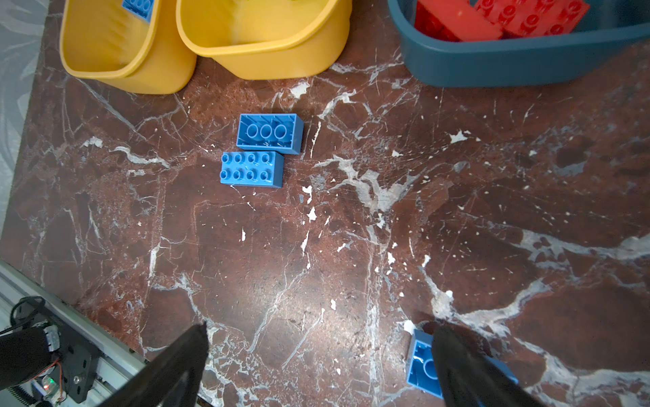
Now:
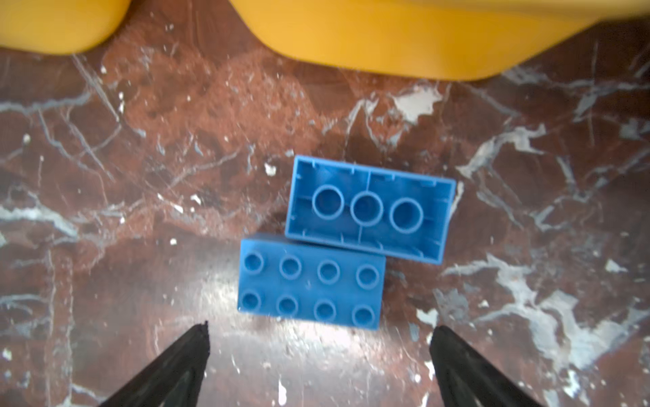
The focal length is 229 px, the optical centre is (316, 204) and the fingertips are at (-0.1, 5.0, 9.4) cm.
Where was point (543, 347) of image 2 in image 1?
[363, 201]
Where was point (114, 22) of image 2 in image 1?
[187, 78]
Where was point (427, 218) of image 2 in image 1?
[290, 132]
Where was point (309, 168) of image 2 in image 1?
[245, 118]
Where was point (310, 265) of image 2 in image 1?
[244, 156]
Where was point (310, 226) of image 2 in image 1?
[245, 141]
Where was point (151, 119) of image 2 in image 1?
[198, 114]
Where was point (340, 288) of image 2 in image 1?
[255, 164]
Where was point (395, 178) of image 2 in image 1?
[275, 117]
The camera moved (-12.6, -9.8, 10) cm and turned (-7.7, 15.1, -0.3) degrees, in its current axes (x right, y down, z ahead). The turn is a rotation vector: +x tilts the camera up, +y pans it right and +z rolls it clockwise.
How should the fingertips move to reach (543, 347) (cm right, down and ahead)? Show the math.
Same point in image 1: (363, 201)
Lens distortion: small
With the camera's turn undone = (363, 201) rotated by (7.7, -15.1, 0.3) degrees = (302, 170)
Parallax in x = 302 - 543 = -241 px
Pixels from centre = 302 - 316 = -14 px
Depth = (focal length * move right - pixels from centre * move ahead) / parallax = (229 * (-12.6) - (-14) * 10) / (-241) = (-2885.4 - (-140)) / (-241) = -2745.4 / (-241) = 11.4 cm
Right of the camera: about 11.3 cm
Down from the camera: about 6.6 cm
From the fingertips = (right, down, depth) - fingertips = (11.3, 6.6, 11.4) - (-0.1, 5.0, 9.4) = (11.4, 1.6, 2.0) cm
Between the fingers? no
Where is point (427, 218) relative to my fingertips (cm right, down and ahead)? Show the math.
Same point in image 1: (290, 132)
Lens distortion: small
With the camera's turn undone = (290, 132) rotated by (7.7, -15.1, 0.3) degrees = (222, 89)
Parallax in x = 222 - 427 = -205 px
Pixels from centre = 222 - 316 = -94 px
Depth = (focal length * move right - pixels from centre * move ahead) / parallax = (229 * (-12.6) - (-94) * 10) / (-205) = (-2885.4 - (-940)) / (-205) = -1945.4 / (-205) = 9.5 cm
Right of the camera = (x - centre x) * depth / focal length = (427 - 316) * 9.5 / 229 = 4.6 cm
Down from the camera = (y - centre y) * depth / focal length = (218 - 204) * 9.5 / 229 = 0.6 cm
From the fingertips = (right, down, depth) - fingertips = (4.6, 0.6, 9.5) - (-0.1, 5.0, 9.4) = (4.7, -4.4, 0.1) cm
Between the fingers? no
